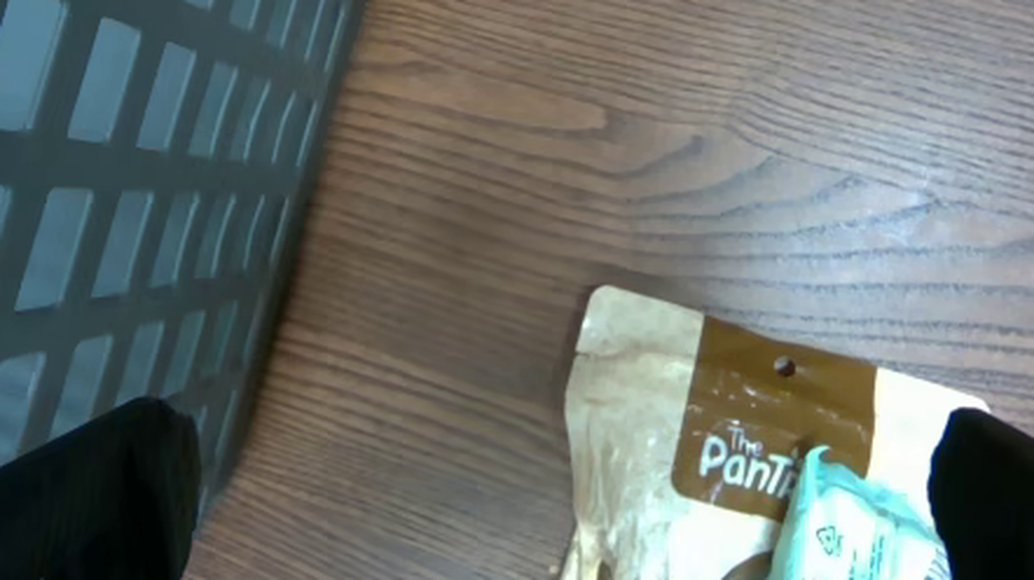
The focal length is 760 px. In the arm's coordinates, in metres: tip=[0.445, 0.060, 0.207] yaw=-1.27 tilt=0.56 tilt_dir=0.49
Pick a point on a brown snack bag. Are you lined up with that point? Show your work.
Brown snack bag: at (705, 401)
Spot straight below the gripper: (611, 315)
Error right in the picture ≈ 0.034 m
Error up in the picture ≈ -0.029 m
Picture right, in the arm's axes = (cos(yaw), sin(yaw)) = (cos(-1.27), sin(-1.27)) = (0.296, -0.955)
Picture up, in the arm's axes = (-sin(yaw), cos(yaw)) = (0.955, 0.296)
Move = error right * picture right + error up * picture up = 0.034 * (0.296, -0.955) + (-0.029) * (0.955, 0.296) = (-0.018, -0.041) m
New position = tip + move = (0.445, 0.060) + (-0.018, -0.041) = (0.427, 0.019) m
Length of the move = sqrt((-0.018)^2 + (-0.041)^2) = 0.045 m
Lined up (within 0.02 m)? 0.045 >= 0.02, so no
